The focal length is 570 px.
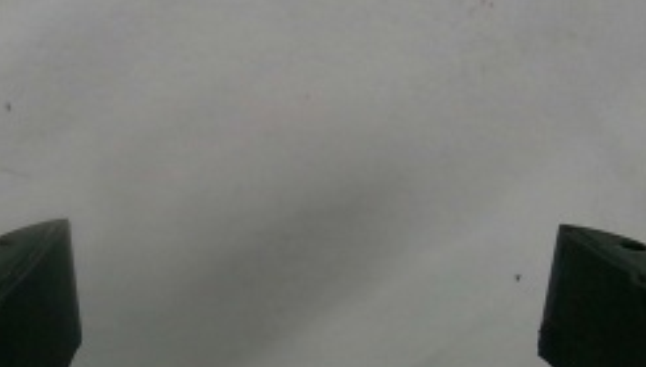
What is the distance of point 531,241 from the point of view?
14.5 centimetres

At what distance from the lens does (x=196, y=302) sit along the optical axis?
0.13 metres

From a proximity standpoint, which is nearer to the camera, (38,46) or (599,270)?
(599,270)

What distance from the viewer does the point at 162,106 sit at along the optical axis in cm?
12.3

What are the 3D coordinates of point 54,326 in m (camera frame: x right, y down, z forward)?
(-0.043, 0.023, 0.086)

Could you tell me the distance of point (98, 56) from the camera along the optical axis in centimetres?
11.9

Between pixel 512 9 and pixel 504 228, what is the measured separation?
0.05 m

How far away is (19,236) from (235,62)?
6.0 cm

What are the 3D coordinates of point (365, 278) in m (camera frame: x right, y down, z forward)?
(0.010, 0.023, 0.137)

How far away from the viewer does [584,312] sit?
3.56 inches

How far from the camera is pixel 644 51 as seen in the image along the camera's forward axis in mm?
145

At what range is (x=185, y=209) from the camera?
0.414 ft

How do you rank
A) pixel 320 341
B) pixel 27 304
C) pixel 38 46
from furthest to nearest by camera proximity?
1. pixel 320 341
2. pixel 38 46
3. pixel 27 304

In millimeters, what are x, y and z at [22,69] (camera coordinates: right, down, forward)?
(-64, -24, 116)

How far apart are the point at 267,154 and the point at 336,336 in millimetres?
47

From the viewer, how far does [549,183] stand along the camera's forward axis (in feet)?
0.47

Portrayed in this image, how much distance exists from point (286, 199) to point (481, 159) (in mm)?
47

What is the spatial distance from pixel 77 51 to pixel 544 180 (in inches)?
4.36

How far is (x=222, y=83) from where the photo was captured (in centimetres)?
12.5

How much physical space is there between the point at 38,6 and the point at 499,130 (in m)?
0.11

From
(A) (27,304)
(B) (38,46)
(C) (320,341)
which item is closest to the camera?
(A) (27,304)

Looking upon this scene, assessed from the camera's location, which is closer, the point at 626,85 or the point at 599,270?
the point at 599,270

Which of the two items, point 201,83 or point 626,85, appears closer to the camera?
point 201,83
